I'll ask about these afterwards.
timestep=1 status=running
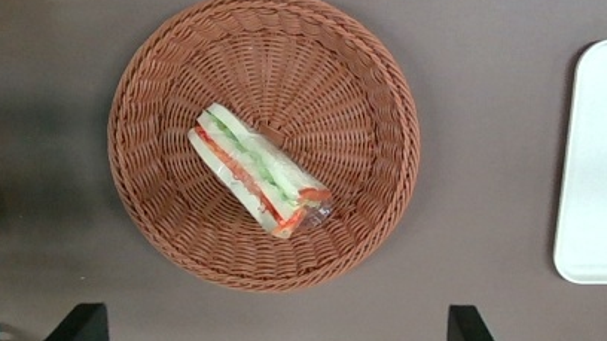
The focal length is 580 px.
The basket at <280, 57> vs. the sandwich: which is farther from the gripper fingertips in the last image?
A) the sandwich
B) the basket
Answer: B) the basket
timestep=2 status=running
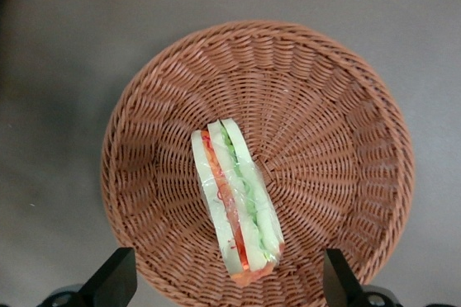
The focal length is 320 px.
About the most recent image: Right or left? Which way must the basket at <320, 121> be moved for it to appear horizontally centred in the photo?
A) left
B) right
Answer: A) left
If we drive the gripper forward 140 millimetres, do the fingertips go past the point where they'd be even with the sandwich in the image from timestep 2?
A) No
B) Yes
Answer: B) Yes
